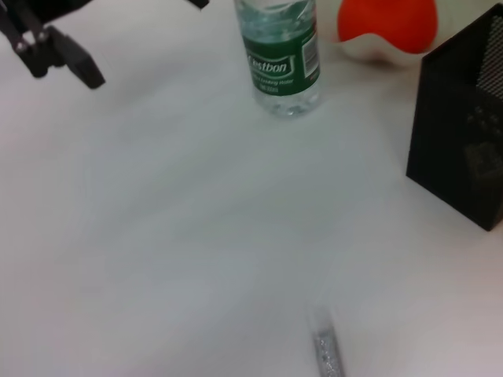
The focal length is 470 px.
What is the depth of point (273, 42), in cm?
35.4
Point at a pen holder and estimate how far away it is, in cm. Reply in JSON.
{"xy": [457, 145], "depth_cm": 29.4}
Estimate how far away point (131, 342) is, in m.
0.32
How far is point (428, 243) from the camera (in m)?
0.33
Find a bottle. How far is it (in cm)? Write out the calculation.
Pixel: (278, 31)
Endpoints: (247, 58), (317, 54)
Size in the image = √((317 - 247)² + (58 - 54)²) = 70 px
True size ≈ 5.6 cm
Depth = focal length · true size / size in the image = 470 · 5.6 / 70 = 37.6 cm
